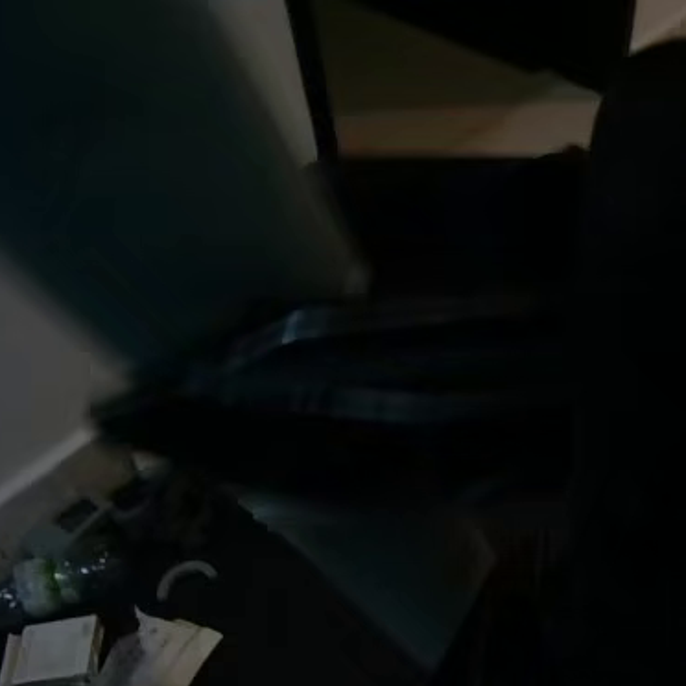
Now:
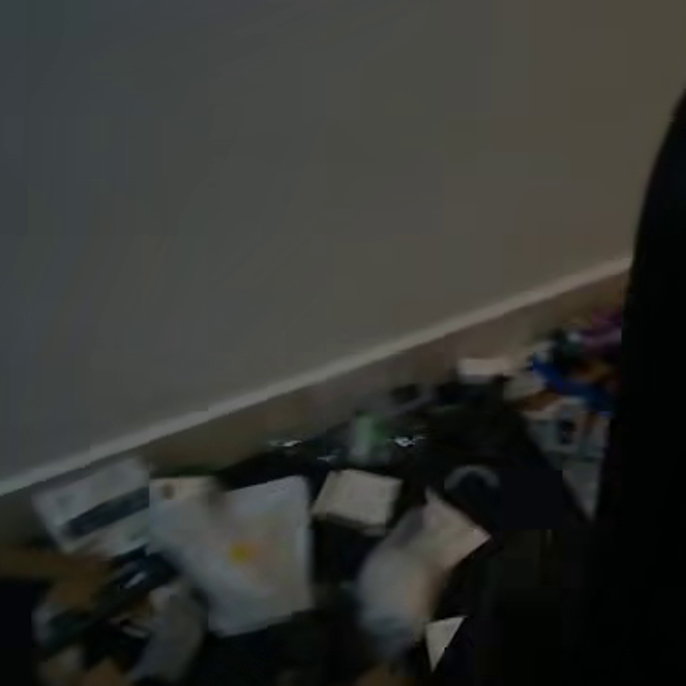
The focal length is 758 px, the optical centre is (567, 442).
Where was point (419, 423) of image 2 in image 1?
[98, 542]
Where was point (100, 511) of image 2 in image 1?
out of view
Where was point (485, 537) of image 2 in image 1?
[217, 639]
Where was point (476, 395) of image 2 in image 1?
[158, 487]
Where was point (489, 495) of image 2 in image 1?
[210, 588]
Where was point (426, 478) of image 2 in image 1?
[130, 599]
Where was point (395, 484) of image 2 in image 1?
[89, 621]
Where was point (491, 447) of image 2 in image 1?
[195, 535]
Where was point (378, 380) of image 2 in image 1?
[33, 512]
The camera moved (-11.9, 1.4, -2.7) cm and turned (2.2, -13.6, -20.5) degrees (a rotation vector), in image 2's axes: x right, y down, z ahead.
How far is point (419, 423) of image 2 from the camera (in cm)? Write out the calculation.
In image 1: (98, 542)
Lens distortion: small
Corrected for the turn = (98, 542) rotated by (-2.2, 13.6, 20.5) degrees = (306, 436)
Shift in x = 306 - 419 = -113 px
Pixels from centre = 306 - 567 = -261 px
Depth = (focal length · move right - pixels from centre · move ahead) / shift = (758 · (-11.9) - (-261) · (-2.7)) / (-113) = (-9020.2 - 704.7) / (-113) = -9724.9 / (-113) = 86.1 cm
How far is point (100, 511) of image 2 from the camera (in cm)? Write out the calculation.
In image 1: out of view, so can't triangulate
Depth ≈ 75.9 cm
